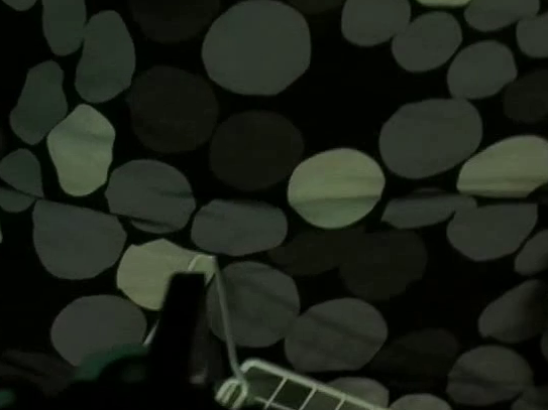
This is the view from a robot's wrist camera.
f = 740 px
1. Say the depth of the rack seen at (341, 409). Roughly is fine.
about 77 cm
2. Estimate depth: the point at (536, 47). Roughly is fine.
about 61 cm
3. Need depth of the point at (137, 167) from the camera. Roughly is fine.
about 65 cm
4. Estimate the true distance between the rack seen at (341, 409) and the point at (504, 164). Roughly is fine.
about 31 cm
5. What distance separates the point at (124, 304) from the point at (59, 13)? Roughly is fine.
about 28 cm
6. how far apart the point at (374, 164) and the point at (137, 167)
Roughly is fine.
about 21 cm
7. Estimate how far from the lens the point at (124, 304) is. Roughly is fine.
about 71 cm
